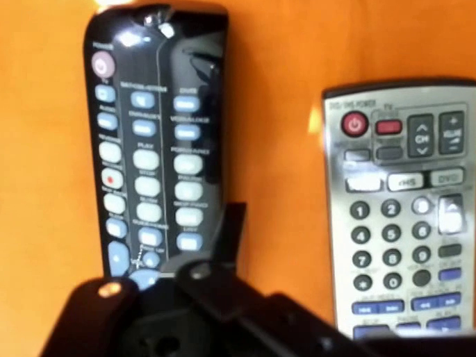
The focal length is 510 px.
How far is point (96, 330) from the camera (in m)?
0.095
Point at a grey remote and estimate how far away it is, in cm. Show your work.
Location: (400, 190)
Edges: (329, 211), (475, 204)
Span in the image = sqrt((475 - 329)**2 + (211 - 204)**2) = 146 px
Physical span ~ 5.0 cm
Depth = focal length * physical span / span in the image = 510 * 5.0 / 146 = 17.5 cm
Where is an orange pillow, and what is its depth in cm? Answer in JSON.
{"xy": [288, 23], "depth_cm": 17.3}
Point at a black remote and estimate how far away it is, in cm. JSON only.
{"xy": [156, 128], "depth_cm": 16.3}
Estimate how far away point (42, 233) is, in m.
0.209
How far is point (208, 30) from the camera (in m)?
0.160
